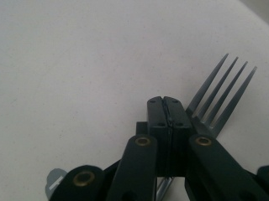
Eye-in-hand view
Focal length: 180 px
d(the point at (173,11), the metal fork located at (221,98)): 8 cm
the point at (109,142) depth from viewpoint: 12 cm
depth to the metal fork located at (221,98): 11 cm
